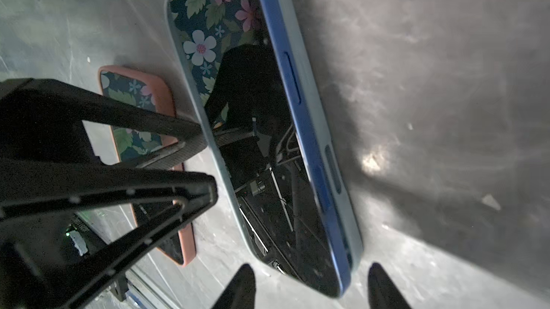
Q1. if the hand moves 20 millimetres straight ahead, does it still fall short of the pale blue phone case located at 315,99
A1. Yes

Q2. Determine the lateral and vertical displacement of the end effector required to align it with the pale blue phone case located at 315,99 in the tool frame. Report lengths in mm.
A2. The offset is 5 millimetres right and 52 millimetres up.

